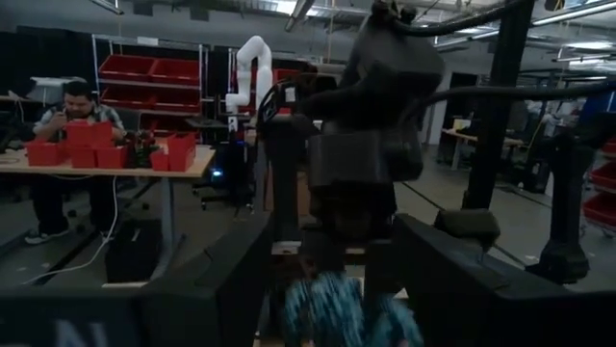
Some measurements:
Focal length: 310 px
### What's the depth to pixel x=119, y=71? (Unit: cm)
Approximately 400.7 centimeters.

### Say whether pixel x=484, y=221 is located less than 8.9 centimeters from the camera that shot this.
No

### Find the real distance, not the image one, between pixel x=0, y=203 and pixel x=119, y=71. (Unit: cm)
197.1 centimeters or so.

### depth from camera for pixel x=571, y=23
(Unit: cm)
Pixel x=571, y=23 sits about 502.2 centimeters away.

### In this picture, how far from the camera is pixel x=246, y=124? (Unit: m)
2.151 meters from the camera.

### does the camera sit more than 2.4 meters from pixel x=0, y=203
Yes

